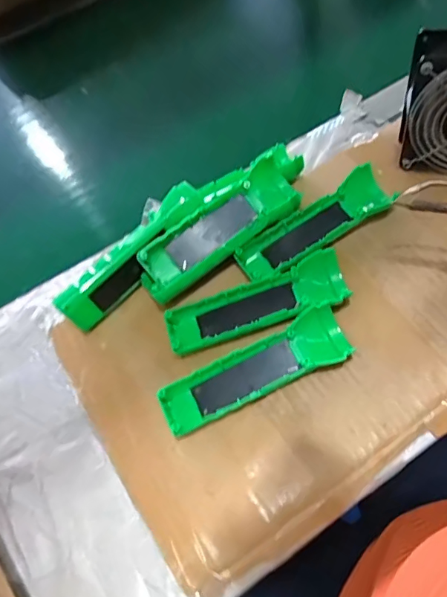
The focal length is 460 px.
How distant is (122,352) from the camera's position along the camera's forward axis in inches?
17.07

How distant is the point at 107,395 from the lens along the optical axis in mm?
407

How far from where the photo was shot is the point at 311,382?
372 mm

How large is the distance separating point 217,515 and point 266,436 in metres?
0.070

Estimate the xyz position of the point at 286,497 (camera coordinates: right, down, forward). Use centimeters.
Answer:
(5.3, 15.9, 33.4)

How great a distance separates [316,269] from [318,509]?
0.204 m

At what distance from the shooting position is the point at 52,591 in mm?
340

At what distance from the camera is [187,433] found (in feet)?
1.200

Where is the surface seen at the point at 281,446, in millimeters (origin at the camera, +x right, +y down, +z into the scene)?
(51, 124, 352)

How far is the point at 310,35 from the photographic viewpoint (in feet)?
3.630

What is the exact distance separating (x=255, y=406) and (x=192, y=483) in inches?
3.07

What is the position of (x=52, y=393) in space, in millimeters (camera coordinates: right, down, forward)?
(-144, 92, 426)

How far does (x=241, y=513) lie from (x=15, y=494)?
18.6 cm

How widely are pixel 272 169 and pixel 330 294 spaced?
13.7 centimetres

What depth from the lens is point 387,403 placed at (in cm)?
35.4

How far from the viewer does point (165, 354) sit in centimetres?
42.6

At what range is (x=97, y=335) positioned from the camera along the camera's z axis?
1.455 ft

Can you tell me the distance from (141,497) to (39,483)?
88mm
